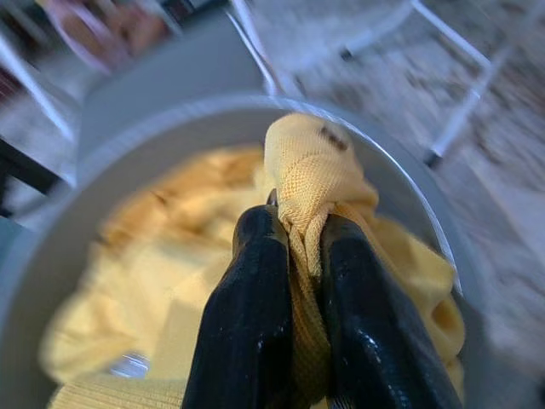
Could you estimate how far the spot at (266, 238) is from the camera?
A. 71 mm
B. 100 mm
A. 71 mm
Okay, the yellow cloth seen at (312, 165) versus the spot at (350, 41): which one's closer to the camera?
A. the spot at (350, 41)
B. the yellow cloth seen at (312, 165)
B. the yellow cloth seen at (312, 165)
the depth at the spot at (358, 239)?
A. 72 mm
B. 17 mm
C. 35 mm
A. 72 mm
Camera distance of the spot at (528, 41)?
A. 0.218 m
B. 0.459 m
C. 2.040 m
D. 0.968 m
D. 0.968 m
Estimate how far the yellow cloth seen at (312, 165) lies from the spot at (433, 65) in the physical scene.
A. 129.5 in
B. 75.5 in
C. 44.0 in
C. 44.0 in
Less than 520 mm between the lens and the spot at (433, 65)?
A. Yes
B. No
B. No
